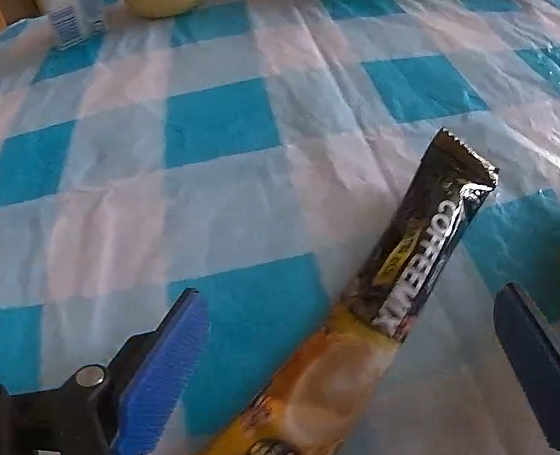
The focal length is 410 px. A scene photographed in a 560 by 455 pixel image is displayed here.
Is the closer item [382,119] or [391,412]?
[391,412]

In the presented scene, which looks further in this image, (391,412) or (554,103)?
(554,103)

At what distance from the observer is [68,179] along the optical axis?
0.18 meters

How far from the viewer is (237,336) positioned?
0.430 ft

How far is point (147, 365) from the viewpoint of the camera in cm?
8.6

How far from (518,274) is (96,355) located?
15.6 cm

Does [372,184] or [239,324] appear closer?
[239,324]

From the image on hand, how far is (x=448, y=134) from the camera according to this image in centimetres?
15.1

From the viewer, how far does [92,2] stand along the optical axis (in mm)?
248

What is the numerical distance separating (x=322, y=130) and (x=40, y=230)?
140 millimetres

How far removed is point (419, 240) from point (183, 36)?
0.21 m

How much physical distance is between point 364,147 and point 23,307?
16.4cm

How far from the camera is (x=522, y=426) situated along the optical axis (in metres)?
0.10

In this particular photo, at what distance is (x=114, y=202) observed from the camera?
16.9 centimetres

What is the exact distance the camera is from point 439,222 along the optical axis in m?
0.13

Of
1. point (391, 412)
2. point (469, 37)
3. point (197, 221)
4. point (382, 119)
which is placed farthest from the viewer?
point (469, 37)

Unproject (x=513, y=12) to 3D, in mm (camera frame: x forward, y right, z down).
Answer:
(249, 181, -169)

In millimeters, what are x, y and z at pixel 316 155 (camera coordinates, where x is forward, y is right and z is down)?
(174, 16, -31)

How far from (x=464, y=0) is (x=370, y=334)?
0.28 m

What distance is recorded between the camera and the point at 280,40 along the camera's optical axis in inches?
9.21

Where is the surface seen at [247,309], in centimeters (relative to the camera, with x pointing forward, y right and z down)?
(13.6, -1.1, 2.8)

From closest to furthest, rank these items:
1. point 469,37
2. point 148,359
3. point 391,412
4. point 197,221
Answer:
point 148,359
point 391,412
point 197,221
point 469,37

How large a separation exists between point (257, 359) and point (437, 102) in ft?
0.50
